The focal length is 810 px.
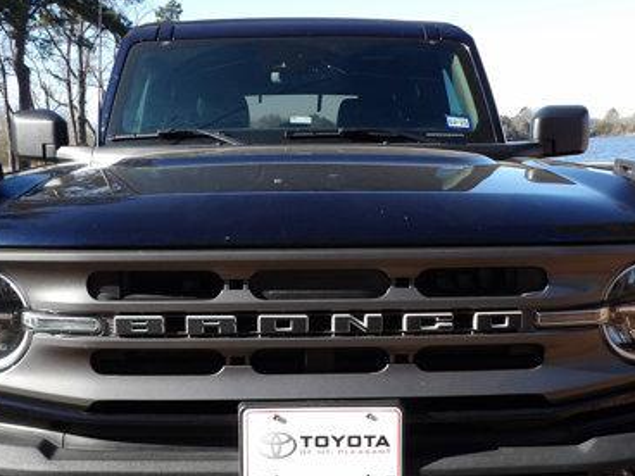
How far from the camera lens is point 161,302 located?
1750 millimetres

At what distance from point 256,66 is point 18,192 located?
64.6 inches

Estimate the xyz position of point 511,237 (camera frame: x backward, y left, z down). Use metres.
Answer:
(-1.82, -0.43, 0.00)

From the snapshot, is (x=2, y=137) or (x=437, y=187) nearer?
(x=437, y=187)

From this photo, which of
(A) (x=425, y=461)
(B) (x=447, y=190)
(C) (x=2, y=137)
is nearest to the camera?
(A) (x=425, y=461)

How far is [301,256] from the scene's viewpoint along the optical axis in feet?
5.74

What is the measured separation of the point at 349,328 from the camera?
5.80 ft

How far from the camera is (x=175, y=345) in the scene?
1.75m

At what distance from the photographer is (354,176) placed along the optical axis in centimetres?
222

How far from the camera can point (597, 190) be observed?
2.16 meters

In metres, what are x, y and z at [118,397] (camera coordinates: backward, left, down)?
(-1.75, 0.43, 0.35)

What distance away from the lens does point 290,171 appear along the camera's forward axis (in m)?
2.30

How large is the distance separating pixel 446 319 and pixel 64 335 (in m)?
0.84

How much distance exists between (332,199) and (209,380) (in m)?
0.52

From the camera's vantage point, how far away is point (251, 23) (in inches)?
150

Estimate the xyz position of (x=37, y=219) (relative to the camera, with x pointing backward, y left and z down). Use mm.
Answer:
(-1889, 656, -42)

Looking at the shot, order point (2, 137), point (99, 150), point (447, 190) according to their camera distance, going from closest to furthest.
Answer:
1. point (447, 190)
2. point (99, 150)
3. point (2, 137)

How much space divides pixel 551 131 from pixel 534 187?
53.5 inches

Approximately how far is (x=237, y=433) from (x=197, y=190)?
642 millimetres

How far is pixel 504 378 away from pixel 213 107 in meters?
2.05

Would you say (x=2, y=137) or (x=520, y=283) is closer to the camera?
(x=520, y=283)

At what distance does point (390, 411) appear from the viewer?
1.73 metres

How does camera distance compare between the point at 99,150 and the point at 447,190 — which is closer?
the point at 447,190
